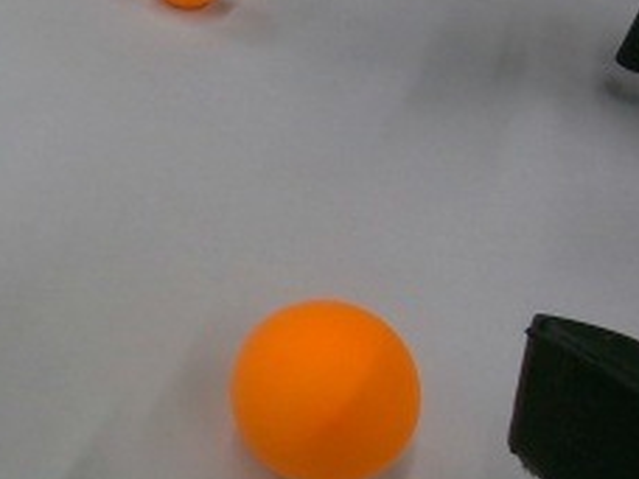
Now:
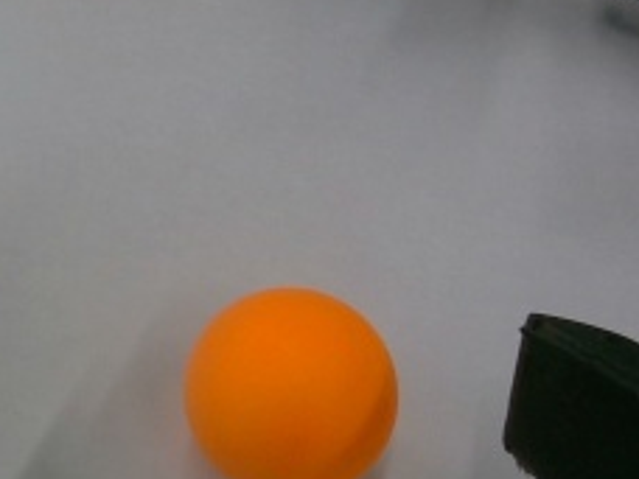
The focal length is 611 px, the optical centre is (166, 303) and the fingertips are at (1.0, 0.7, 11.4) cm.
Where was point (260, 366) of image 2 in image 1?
[298, 365]
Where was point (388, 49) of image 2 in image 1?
[403, 107]
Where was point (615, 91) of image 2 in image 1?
[615, 151]
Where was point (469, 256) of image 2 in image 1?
[484, 285]
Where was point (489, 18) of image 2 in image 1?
[498, 84]
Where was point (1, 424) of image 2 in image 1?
[52, 429]
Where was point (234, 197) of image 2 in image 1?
[266, 230]
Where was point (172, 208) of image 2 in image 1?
[209, 238]
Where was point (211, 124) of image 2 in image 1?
[243, 166]
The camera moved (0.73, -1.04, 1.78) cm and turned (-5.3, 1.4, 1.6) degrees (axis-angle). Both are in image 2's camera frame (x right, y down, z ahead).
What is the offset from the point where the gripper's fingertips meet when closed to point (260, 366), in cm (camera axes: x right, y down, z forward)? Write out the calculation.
Match in image 1: (298, 365)
Lens distortion: small
Corrected for the turn = (298, 365) rotated by (5.3, -1.4, -1.6) degrees = (283, 305)
Parallax in y = 305 - 366 = -61 px
Pixels from centre = 305 - 303 = 2 px
Depth = (focal length * move down - pixels from centre * move ahead) / parallax = (611 * (-1.04) - 2 * 1.78) / (-61) = (-635.44 - 3.56) / (-61) = -639 / (-61) = 10.5 cm
Right of the camera = (x - centre x) * depth / focal length = (260 - 166) * 10.5 / 611 = 1.6 cm
Down from the camera = (y - centre y) * depth / focal length = (366 - 303) * 10.5 / 611 = 1.1 cm
From the fingertips = (right, down, depth) - fingertips = (1.6, 1.1, 10.5) - (1.0, 0.7, 11.4) = (0.6, 0.4, -0.9) cm
Between the fingers? yes
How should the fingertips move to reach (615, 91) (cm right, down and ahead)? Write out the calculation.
Match in image 1: (615, 151)
Lens distortion: small
Corrected for the turn = (615, 151) rotated by (5.3, -1.4, -1.6) degrees = (600, 80)
Parallax in x = 600 - 615 = -15 px
Pixels from centre = 600 - 166 = 434 px
Depth = (focal length * move right - pixels from centre * move ahead) / parallax = (611 * 0.73 - 434 * 1.78) / (-15) = (446.03 - 772.52) / (-15) = -326.49 / (-15) = 21.8 cm
Right of the camera ≈ 16.2 cm
Down from the camera ≈ -7.7 cm
From the fingertips = (right, down, depth) - fingertips = (16.2, -7.7, 21.8) - (1.0, 0.7, 11.4) = (15.2, -8.4, 10.4) cm
Between the fingers? no
